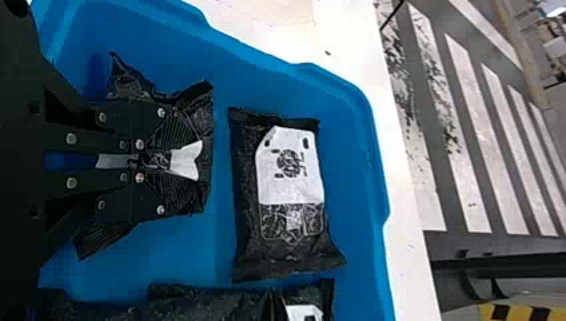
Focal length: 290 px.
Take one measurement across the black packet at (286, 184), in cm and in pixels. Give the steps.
Physical size ~ 13.0 cm
Endpoints: (284, 119), (289, 272)
Size in pixels = sqrt((289 - 284)**2 + (272 - 119)**2) = 153 px
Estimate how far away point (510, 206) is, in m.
2.763
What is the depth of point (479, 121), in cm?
305.7
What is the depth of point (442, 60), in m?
2.981
